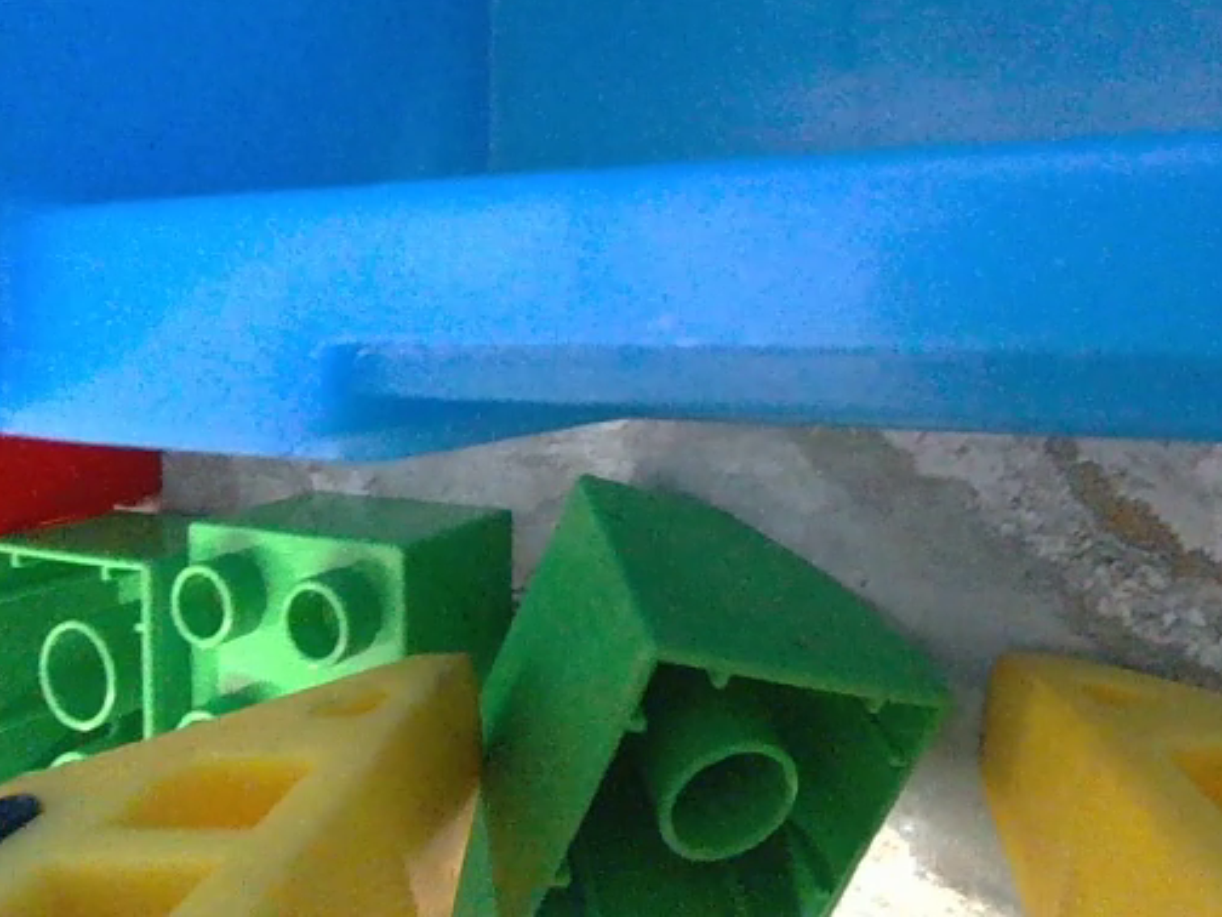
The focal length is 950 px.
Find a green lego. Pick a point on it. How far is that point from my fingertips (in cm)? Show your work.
Where the fingertips would meet: pixel (738, 694), depth ≈ 9.3 cm
Green lego: pixel (706, 721), depth ≈ 8.1 cm
Forward = object depth − fingertip depth = 8.1 − 9.3 = -1.2 cm
Right of the fingertips ≈ -0.3 cm
Down from the fingertips ≈ -0.2 cm
Straight-line distance = √(forward² + right² + down²) = √((-1.2)² + (-0.3)² + (-0.2)²) = 1.3 cm
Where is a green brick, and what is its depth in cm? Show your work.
Position in the image: (306, 590)
Edge pixels: (172, 619), (510, 568)
Size in pixels = √((510 − 172)² + (619 − 568)²) = 342 px
Real size ≈ 3.7 cm
Distance from the camera = focal length × real size / size in pixels = 950 × 3.7 / 342 = 10.3 cm
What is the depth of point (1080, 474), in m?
0.090
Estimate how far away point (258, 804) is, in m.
0.072
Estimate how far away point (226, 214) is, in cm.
5.5
